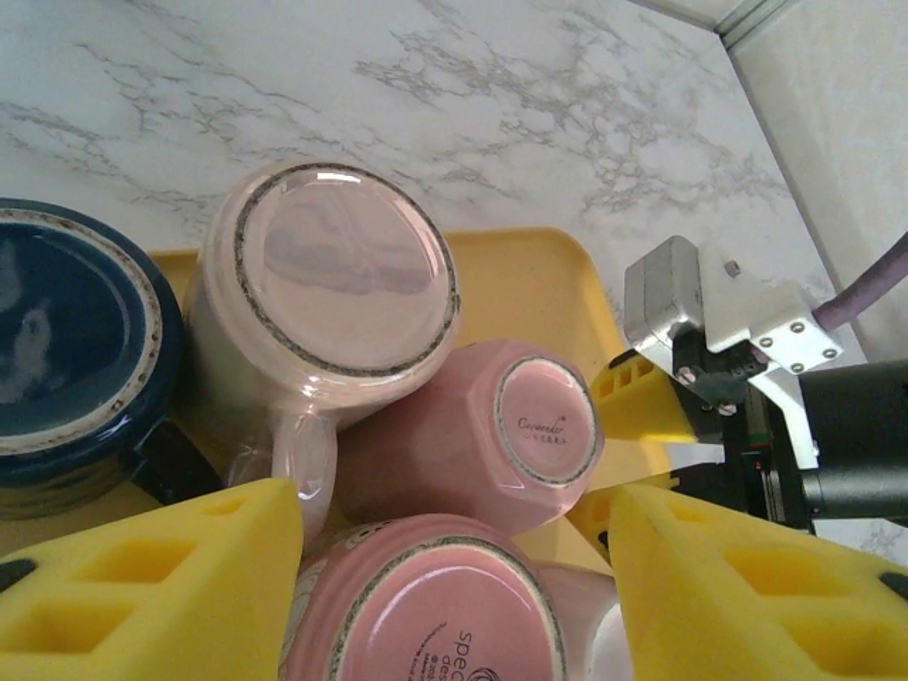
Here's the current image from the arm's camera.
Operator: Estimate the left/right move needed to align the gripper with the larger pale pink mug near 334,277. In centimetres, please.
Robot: left by 3.8
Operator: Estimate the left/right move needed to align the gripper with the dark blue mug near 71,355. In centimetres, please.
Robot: left by 10.8
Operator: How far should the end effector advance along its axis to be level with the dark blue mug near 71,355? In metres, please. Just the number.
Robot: 0.061
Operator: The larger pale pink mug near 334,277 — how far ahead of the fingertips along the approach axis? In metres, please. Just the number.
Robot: 0.087
